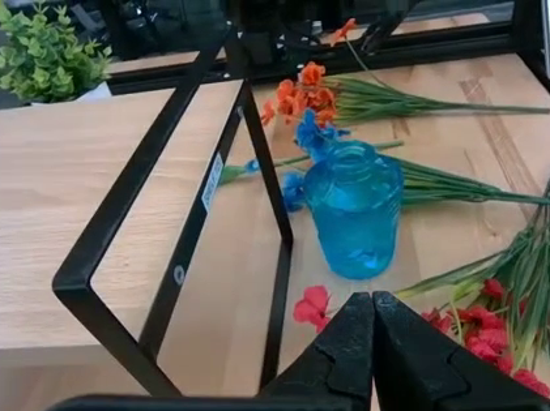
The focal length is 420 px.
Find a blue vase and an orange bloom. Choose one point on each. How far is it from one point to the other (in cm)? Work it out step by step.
Blue vase: pixel (354, 182), depth ~ 28.5 cm
Orange bloom: pixel (339, 34), depth ~ 60.4 cm
Difference across the image ~ 25.5 cm
Depth difference = 60.4 - 28.5 = 31.9 cm
Total distance = sqrt(difference across the image**2 + depth difference**2) = sqrt(25.5**2 + 31.9**2) = 40.8 cm
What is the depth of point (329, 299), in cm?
32.6
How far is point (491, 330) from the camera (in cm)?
24.7
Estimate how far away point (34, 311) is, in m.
0.150
